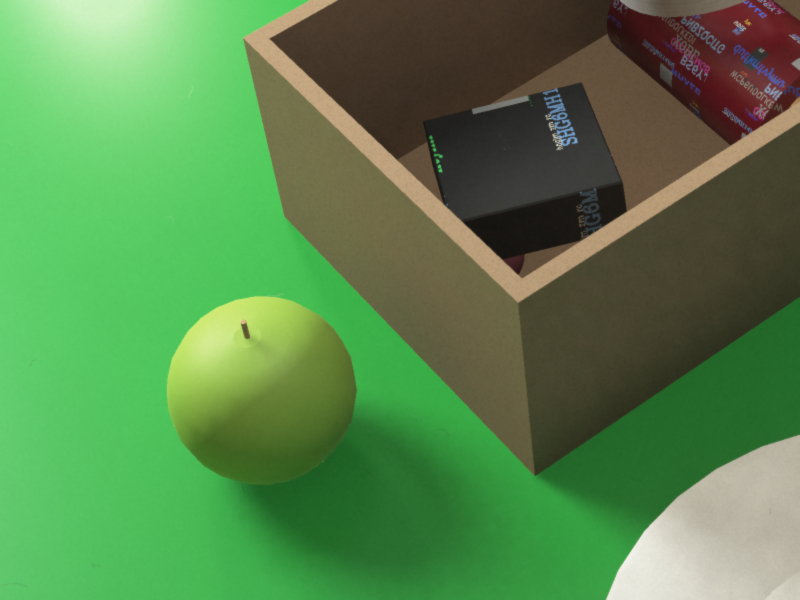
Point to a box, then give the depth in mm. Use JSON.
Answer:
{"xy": [527, 171], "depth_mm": 858}

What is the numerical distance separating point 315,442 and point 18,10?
1.257 feet

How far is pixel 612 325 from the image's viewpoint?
0.804 meters

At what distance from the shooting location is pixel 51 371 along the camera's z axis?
0.909 m

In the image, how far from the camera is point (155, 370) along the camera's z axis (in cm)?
90.3

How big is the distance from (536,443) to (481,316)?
6.8 cm

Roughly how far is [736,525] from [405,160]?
0.269m

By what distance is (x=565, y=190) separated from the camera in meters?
0.843

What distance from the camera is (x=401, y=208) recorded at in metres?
0.806

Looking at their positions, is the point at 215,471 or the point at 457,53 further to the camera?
the point at 457,53

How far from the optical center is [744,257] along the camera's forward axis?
32.89 inches

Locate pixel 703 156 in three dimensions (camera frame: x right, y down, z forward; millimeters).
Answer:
(148, -70, 946)

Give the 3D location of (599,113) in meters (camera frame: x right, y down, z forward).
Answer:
(0.100, -0.094, 0.972)

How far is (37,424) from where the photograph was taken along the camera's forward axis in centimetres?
89.0

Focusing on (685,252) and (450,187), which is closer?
(685,252)

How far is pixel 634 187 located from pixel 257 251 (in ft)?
0.609

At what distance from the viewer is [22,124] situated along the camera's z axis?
101.7 cm

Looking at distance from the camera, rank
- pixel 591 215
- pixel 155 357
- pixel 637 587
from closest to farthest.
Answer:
pixel 637 587
pixel 591 215
pixel 155 357
